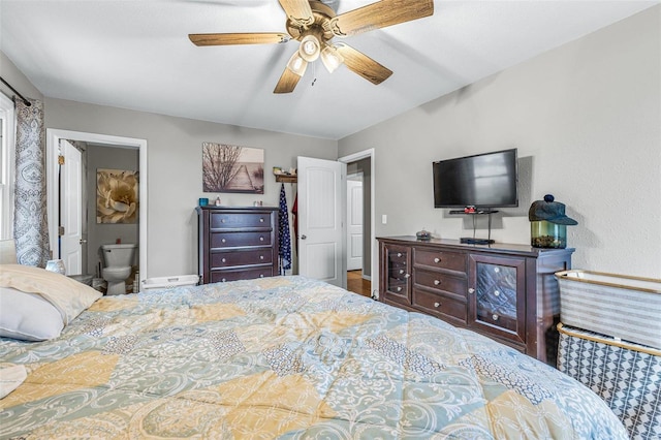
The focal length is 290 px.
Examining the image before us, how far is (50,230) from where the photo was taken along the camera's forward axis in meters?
3.08

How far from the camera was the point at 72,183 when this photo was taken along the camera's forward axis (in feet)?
11.2

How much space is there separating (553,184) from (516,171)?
273mm

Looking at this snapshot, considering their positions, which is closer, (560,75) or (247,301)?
(247,301)

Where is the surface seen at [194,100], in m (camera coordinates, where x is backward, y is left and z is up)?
(-3.20, 1.49, 1.30)

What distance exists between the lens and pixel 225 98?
10.3 ft

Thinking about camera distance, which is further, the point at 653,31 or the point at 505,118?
the point at 505,118

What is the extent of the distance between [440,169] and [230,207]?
2351 millimetres

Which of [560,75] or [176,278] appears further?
[176,278]

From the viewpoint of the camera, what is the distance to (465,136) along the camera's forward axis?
2.89 meters

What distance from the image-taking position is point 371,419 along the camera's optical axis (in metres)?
0.66

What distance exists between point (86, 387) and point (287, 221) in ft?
11.6

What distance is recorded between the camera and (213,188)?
155 inches

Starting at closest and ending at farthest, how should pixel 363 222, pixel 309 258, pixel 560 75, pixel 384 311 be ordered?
pixel 384 311 < pixel 560 75 < pixel 309 258 < pixel 363 222

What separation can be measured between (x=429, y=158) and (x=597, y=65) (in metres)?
1.50

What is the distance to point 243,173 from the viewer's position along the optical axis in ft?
13.5

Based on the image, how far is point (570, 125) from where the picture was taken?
2.17 meters

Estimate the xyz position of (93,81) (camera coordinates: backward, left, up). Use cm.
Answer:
(-274, 222, 130)

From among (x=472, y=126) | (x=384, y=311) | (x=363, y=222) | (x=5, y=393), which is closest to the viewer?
(x=5, y=393)

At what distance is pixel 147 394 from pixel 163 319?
61 cm

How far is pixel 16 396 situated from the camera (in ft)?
2.38

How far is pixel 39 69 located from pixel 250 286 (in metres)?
2.69

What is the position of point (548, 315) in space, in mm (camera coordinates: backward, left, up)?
(-1962, -1465, -641)
